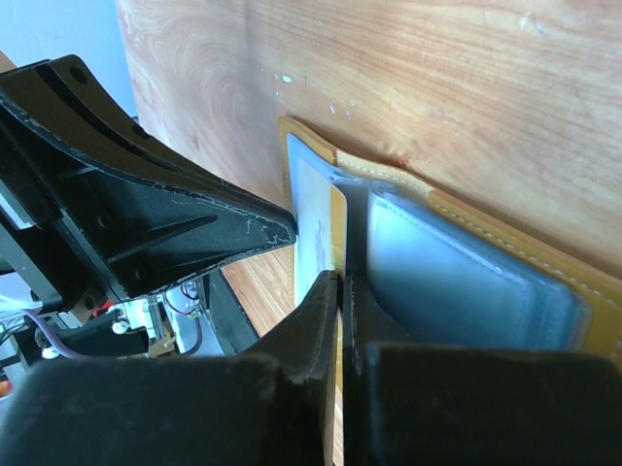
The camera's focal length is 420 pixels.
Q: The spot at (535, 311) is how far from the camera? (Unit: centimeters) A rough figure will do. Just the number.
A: 8
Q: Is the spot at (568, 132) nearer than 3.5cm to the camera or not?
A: No.
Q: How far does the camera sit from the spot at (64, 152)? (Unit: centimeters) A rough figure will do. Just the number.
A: 17
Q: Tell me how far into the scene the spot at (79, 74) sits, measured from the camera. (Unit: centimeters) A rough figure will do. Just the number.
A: 18
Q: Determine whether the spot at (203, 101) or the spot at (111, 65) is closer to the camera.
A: spot at (203, 101)
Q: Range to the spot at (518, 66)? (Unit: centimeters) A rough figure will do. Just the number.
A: 8
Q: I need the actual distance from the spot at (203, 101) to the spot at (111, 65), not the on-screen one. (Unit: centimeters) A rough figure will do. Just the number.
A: 44
